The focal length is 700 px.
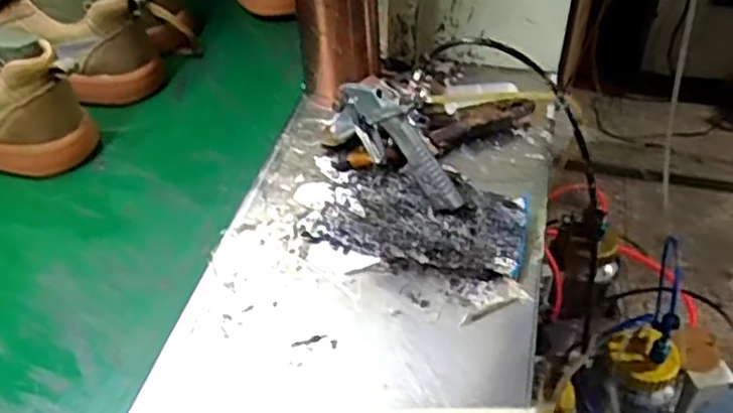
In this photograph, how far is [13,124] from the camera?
59.8 cm

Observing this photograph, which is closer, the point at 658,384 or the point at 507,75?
the point at 507,75

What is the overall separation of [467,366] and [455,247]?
9.0cm

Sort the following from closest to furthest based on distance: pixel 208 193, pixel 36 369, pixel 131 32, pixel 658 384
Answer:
pixel 36 369
pixel 208 193
pixel 131 32
pixel 658 384

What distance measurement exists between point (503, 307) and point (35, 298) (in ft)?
1.136

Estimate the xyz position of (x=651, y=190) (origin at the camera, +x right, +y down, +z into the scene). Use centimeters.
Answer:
(66.0, -3.6, 162.8)

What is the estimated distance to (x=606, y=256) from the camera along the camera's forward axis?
3.883 ft

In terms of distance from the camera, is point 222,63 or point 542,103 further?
point 222,63

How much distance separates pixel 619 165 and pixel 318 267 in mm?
1336

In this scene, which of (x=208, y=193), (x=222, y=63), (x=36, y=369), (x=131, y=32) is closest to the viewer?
(x=36, y=369)

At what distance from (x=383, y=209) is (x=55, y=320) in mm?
255

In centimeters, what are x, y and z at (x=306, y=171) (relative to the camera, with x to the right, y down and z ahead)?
(-5.1, -3.0, 59.8)

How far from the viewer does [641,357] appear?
1.013 m

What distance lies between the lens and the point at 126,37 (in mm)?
682

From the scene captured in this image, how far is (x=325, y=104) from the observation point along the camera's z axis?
661 millimetres

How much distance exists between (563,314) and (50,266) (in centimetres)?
90.0

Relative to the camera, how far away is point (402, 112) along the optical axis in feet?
1.681

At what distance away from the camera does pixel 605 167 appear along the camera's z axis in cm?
165.6

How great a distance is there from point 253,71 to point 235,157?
15.9 centimetres

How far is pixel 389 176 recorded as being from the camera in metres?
0.573

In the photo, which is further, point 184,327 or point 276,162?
point 276,162

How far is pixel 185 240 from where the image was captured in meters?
0.557

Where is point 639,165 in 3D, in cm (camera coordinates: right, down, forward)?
(64.4, -9.6, 165.9)
